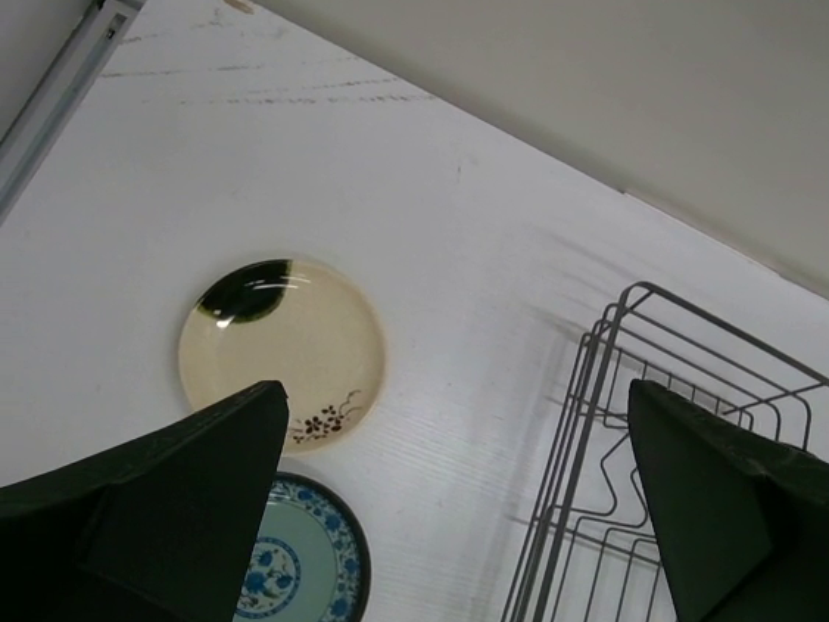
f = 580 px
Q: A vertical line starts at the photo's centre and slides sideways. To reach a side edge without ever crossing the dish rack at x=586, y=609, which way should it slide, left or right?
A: left
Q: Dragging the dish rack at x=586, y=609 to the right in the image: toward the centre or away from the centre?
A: away from the centre
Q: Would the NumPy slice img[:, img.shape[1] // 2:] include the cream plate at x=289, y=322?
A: no
